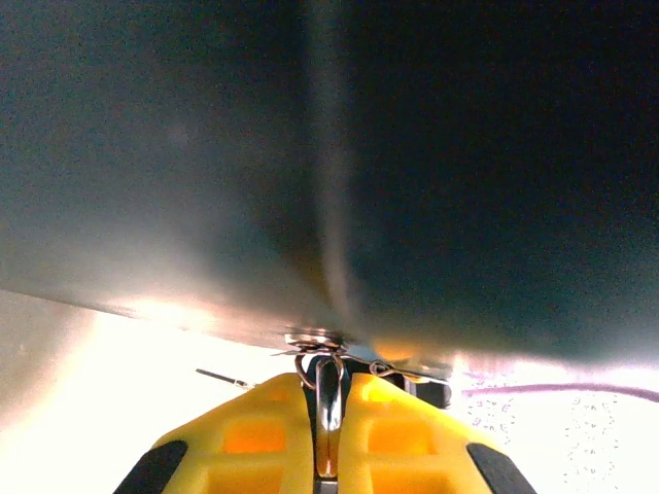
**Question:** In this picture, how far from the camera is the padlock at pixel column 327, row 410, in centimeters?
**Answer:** 7.8 cm.

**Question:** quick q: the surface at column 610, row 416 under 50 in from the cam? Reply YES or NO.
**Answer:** YES.

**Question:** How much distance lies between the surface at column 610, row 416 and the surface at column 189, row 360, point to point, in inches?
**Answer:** 26.0 in.

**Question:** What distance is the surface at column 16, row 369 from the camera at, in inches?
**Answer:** 3.1 in.

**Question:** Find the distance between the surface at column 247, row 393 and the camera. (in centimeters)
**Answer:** 8.1 cm.

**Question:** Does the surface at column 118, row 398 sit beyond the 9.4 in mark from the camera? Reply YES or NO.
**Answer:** NO.

